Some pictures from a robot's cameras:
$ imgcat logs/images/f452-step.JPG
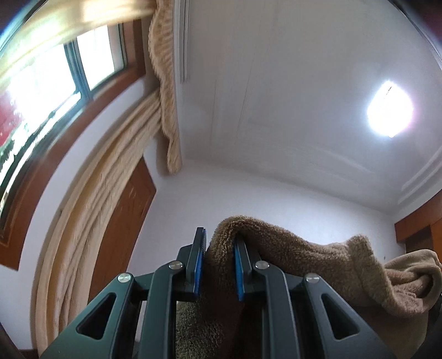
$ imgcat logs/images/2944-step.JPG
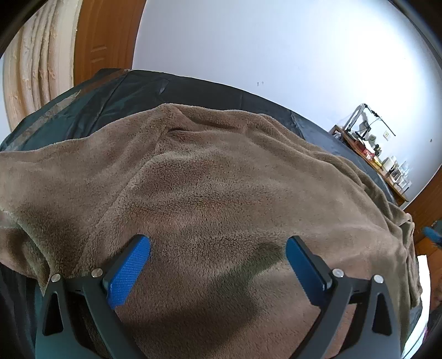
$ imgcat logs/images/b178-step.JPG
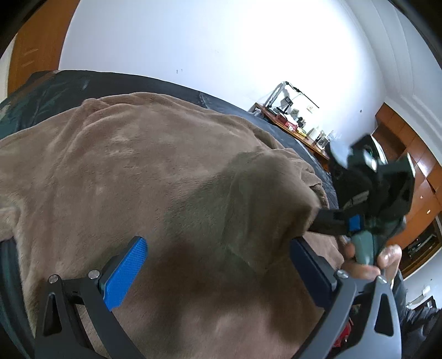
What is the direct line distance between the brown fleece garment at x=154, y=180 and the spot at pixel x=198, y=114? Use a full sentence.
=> Measured point to point, the brown fleece garment at x=154, y=180 and the spot at pixel x=198, y=114 are 0.8 feet apart.
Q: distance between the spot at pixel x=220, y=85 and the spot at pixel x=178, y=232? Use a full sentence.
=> A string stretched from the spot at pixel x=220, y=85 to the spot at pixel x=178, y=232 would measure 5.8 feet.
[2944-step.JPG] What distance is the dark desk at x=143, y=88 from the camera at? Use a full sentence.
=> Looking through the camera, the dark desk at x=143, y=88 is about 1.0 feet away.
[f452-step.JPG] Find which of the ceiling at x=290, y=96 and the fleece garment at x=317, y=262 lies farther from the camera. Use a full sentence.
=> Between the ceiling at x=290, y=96 and the fleece garment at x=317, y=262, the object deeper in the scene is the ceiling.
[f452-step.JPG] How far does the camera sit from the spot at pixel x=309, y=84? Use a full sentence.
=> Relative to the camera, the spot at pixel x=309, y=84 sits at a depth of 4.9 feet.
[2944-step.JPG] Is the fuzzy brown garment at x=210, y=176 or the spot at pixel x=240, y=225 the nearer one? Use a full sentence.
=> For the fuzzy brown garment at x=210, y=176 versus the spot at pixel x=240, y=225, closer to the camera is the spot at pixel x=240, y=225.
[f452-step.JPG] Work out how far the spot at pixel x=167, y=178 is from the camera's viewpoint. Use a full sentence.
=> Along the camera's viewing axis, the spot at pixel x=167, y=178 is 7.2 feet out.
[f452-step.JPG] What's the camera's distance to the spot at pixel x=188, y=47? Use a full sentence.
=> As far as I can tell, the spot at pixel x=188, y=47 is 4.7 feet from the camera.
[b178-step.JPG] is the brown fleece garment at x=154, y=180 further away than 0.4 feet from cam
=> Yes
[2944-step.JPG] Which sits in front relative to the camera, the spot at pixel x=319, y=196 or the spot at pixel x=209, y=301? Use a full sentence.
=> The nearer to the camera, of the spot at pixel x=319, y=196 and the spot at pixel x=209, y=301, is the spot at pixel x=209, y=301.
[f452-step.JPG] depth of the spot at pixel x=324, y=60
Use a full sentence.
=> Along the camera's viewing axis, the spot at pixel x=324, y=60 is 3.9 feet out.
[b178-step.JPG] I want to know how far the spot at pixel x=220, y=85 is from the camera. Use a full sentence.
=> The distance between the lens and the spot at pixel x=220, y=85 is 5.0 feet.
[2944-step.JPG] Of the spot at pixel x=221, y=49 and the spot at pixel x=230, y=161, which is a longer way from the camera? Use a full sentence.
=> Given the spot at pixel x=221, y=49 and the spot at pixel x=230, y=161, the farther one from the lens is the spot at pixel x=221, y=49.
